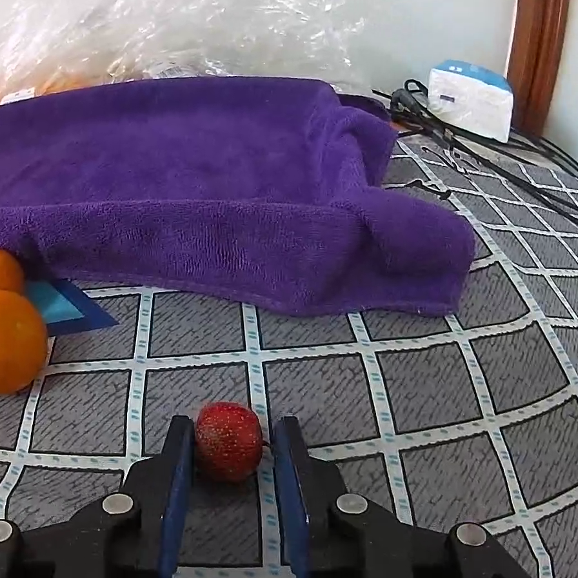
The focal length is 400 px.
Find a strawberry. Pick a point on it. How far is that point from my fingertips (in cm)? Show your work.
Where the fingertips would meet: at (237, 437), depth ≈ 12.9 cm
Strawberry: at (229, 448), depth ≈ 10.7 cm
Forward = object depth − fingertip depth = 10.7 − 12.9 = -2.2 cm
Right of the fingertips ≈ -0.3 cm
Down from the fingertips ≈ -0.3 cm
Total distance = √(forward² + right² + down²) = √((-2.2)² + (-0.3)² + (-0.3)²) = 2.2 cm
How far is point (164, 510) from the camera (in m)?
0.076
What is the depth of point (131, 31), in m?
0.331
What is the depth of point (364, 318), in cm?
15.5
